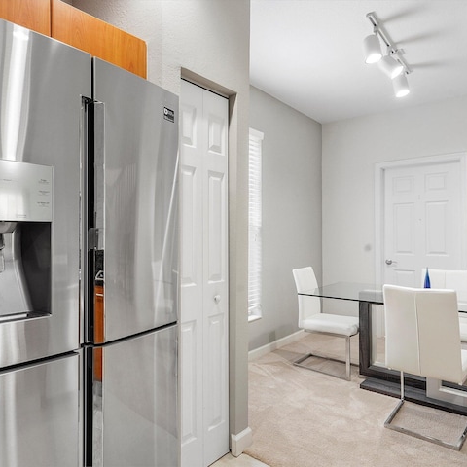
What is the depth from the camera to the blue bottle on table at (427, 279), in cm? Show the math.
Edges: (427, 268), (427, 288)
True span across the view ≈ 15.4 cm
Span in the image = 288 − 268 = 20 px
Focal length ≈ 400 px
Distance from the camera = focal length × true span ÷ span in the image = 400 × 15.4 ÷ 20 = 308.0 cm
